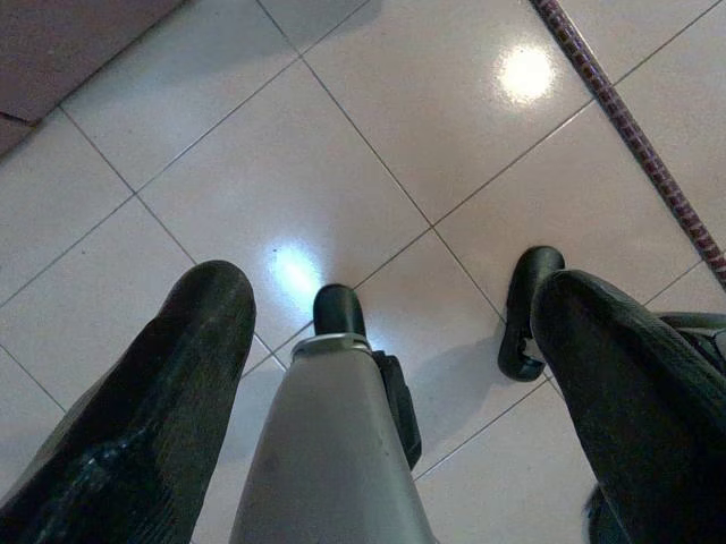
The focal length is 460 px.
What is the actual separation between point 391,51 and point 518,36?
17.6cm

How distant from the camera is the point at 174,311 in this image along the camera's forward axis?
0.08 m

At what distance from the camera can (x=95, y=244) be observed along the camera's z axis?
25.45 inches

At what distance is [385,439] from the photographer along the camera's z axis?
0.621 feet

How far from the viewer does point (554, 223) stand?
647 mm

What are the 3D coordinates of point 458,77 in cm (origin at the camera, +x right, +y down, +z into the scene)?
(12.7, -26.8, 62.6)

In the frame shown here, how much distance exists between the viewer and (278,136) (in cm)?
63.2

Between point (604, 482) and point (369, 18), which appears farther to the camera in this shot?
point (369, 18)

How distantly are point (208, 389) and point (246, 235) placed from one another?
1.965 ft

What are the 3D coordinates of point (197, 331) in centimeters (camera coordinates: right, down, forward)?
(-2.7, 1.0, 7.4)

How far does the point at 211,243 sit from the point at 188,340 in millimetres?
614

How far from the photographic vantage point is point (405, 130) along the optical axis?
63.4cm

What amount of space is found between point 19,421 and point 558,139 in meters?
0.89

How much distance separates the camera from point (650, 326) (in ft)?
0.24

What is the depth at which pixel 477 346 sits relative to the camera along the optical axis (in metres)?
0.68

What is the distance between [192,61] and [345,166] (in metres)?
0.25

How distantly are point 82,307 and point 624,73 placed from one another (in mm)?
834

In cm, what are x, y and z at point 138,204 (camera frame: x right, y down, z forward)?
(-32.1, -9.5, 64.0)

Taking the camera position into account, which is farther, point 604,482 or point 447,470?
point 447,470

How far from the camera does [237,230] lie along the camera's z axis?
64.9 cm
